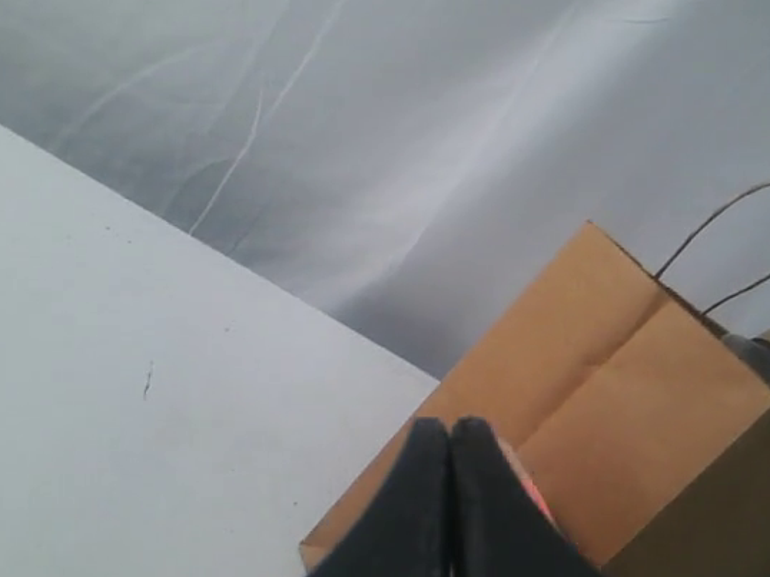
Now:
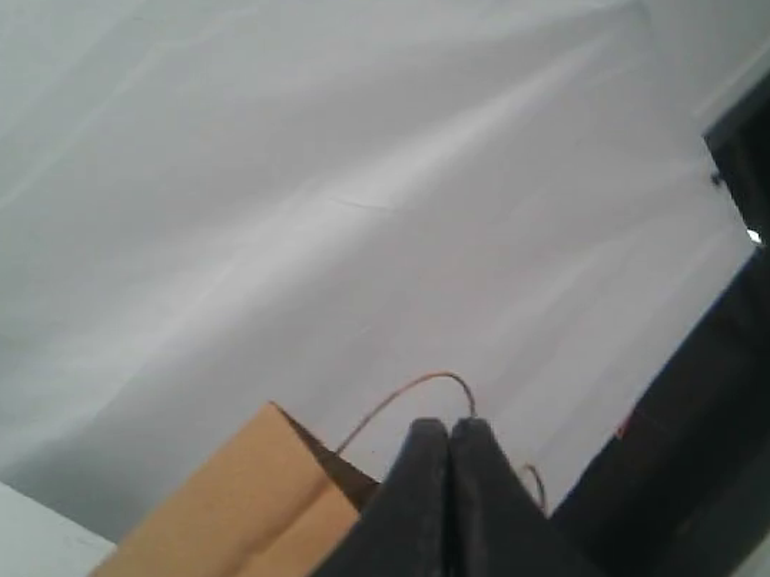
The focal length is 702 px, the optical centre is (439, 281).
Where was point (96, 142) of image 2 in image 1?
out of view
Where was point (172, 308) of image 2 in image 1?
[456, 158]
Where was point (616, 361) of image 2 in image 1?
out of view
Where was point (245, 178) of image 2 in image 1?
[513, 11]
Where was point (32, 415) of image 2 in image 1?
[352, 266]
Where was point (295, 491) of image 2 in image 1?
[629, 306]
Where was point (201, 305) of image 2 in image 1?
[482, 152]
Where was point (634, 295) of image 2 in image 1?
out of view
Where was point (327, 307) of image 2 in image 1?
[606, 141]
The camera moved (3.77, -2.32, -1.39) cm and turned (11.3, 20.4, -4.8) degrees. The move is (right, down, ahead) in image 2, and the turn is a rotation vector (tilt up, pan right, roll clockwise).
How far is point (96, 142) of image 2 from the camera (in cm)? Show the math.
Match in image 1: out of view, so can't triangulate
Estimated depth ≈ 72.6 cm
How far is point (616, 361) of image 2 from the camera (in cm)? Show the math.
Match in image 1: out of view, so can't triangulate
Estimated depth ≈ 119.9 cm
